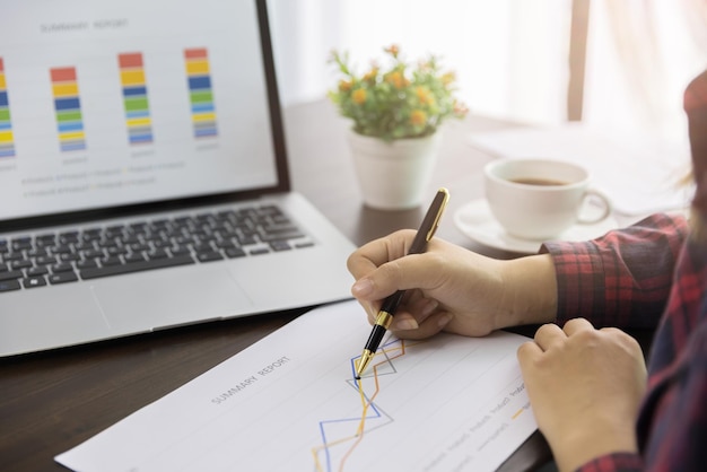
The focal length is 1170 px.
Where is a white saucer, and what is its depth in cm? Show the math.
Location: (502, 239)
Edge pixels: (454, 223), (616, 227)
Apparent size = sqrt((616 - 454)^2 + (227 - 223)^2) = 162 px
Actual size ≈ 13.9 cm
Distance = focal length * actual size / apparent size = 1170 * 13.9 / 162 = 100.4 cm
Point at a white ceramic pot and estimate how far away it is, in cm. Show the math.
Location: (393, 169)
Edge pixels: (356, 172), (434, 167)
Apparent size = sqrt((434 - 356)^2 + (172 - 167)^2) = 78 px
Actual size ≈ 7.1 cm
Distance = focal length * actual size / apparent size = 1170 * 7.1 / 78 = 106.5 cm
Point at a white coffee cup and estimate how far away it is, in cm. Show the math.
Location: (541, 197)
Edge pixels: (486, 189), (610, 207)
Apparent size = sqrt((610 - 486)^2 + (207 - 189)^2) = 125 px
Actual size ≈ 10.5 cm
Distance = focal length * actual size / apparent size = 1170 * 10.5 / 125 = 98.3 cm
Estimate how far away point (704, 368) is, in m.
0.643
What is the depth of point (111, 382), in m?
0.810
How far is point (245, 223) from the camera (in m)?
1.024
